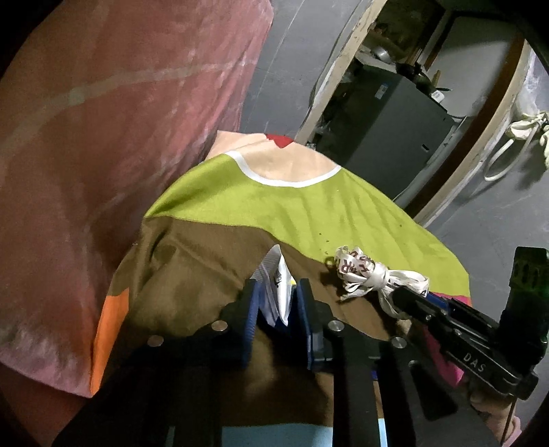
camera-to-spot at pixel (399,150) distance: 97.4 cm
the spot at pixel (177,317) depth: 9.1 cm
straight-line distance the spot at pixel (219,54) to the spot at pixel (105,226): 20.9 cm
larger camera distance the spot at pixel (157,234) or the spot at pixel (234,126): the spot at pixel (234,126)
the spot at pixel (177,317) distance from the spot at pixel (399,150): 124.1 cm
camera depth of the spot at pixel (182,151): 21.7 cm
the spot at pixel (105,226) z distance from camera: 14.3 cm
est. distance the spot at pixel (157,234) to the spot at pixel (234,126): 42.3 cm
